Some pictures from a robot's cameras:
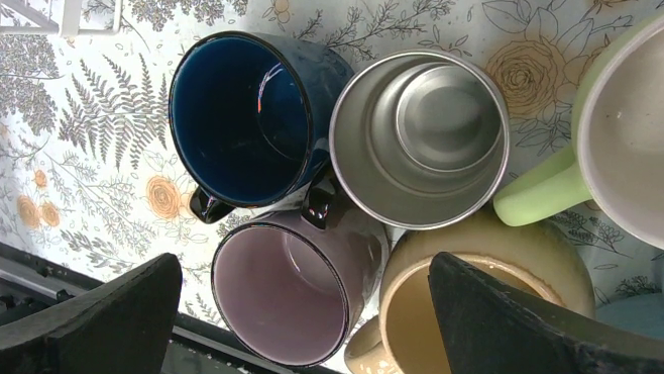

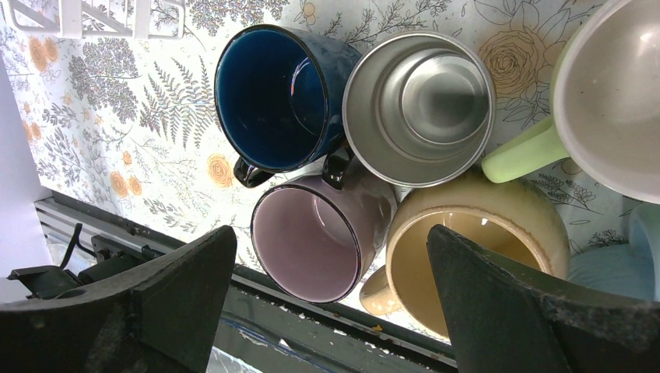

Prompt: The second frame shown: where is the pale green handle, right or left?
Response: right

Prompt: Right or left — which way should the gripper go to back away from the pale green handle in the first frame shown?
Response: left

